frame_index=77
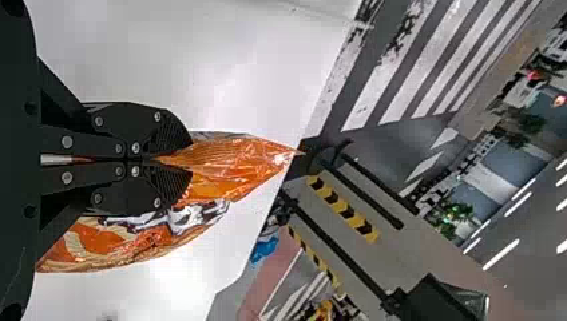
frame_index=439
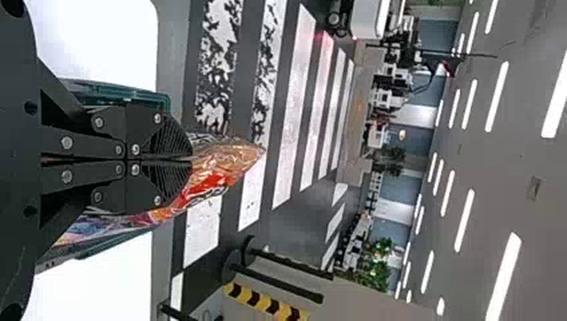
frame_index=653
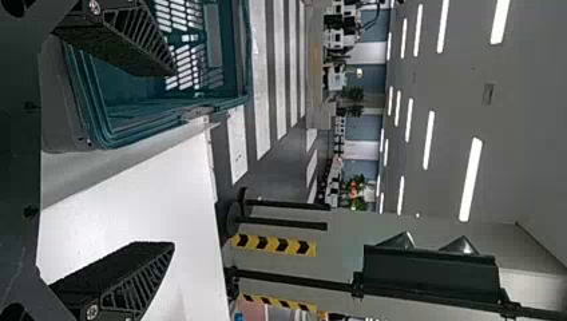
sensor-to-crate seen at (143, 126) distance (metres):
0.2
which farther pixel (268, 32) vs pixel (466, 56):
pixel (466, 56)
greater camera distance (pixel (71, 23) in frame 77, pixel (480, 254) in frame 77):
pixel (480, 254) in frame 77
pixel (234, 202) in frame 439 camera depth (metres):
2.5
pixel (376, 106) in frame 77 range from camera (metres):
2.7
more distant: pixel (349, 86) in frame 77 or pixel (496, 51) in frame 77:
pixel (496, 51) in frame 77
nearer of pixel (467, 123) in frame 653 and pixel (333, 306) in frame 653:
pixel (333, 306) in frame 653
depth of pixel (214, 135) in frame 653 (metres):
2.3
